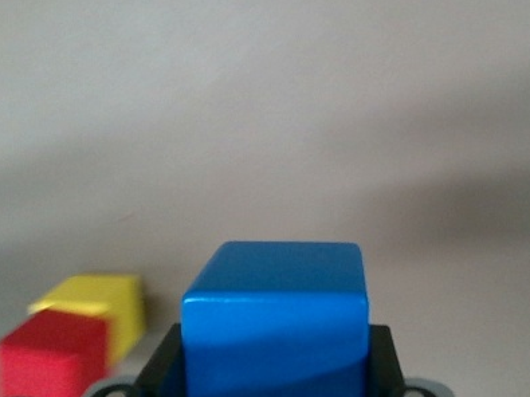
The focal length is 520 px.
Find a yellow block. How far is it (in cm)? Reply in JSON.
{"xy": [113, 298], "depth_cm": 34.5}
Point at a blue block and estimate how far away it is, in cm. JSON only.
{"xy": [274, 310], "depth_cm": 13.2}
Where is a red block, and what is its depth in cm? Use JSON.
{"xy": [53, 357], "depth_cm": 28.5}
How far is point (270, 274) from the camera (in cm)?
14.6
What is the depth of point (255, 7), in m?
0.33
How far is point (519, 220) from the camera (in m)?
0.34
